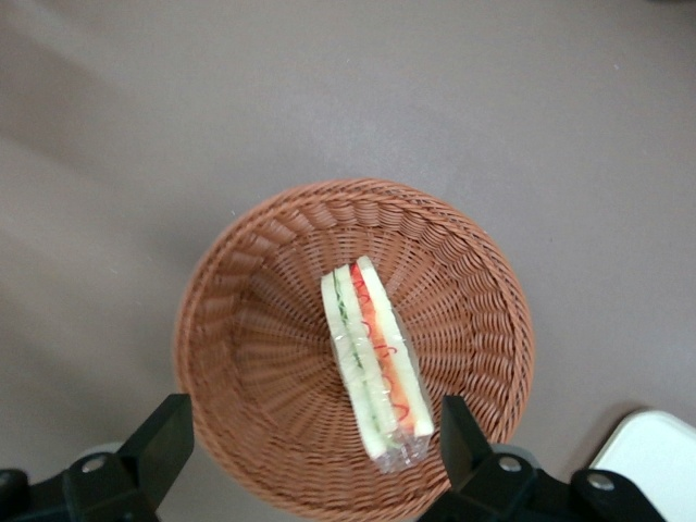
How far should the end effector advance along its axis to be level with the round reddish-brown wicker basket at pixel [262, 358], in centimeters? Digits only. 21.3
Determine if the end effector, advanced 20 centimetres along its pointing direction, would still be short of the sandwich at pixel [376, 353]. (Y/N) N.
Determine the left-right offset of the sandwich at pixel [376, 353] from the fingertips. Answer in centimeters. 3.1 to the right
Work out how much the end effector should move sideways and vertically to point at the cream-white tray at pixel [653, 457]. Answer in centimeters. 30.7 to the right; 17.1 down
How much more must the gripper move forward for its fingers to be level with the cream-white tray at pixel [653, 457], in centimeters? Digits only. 21.7
If the jaws kept going straight ahead, would they pass within 4 centimetres of the round reddish-brown wicker basket at pixel [262, 358]? (Y/N) N.
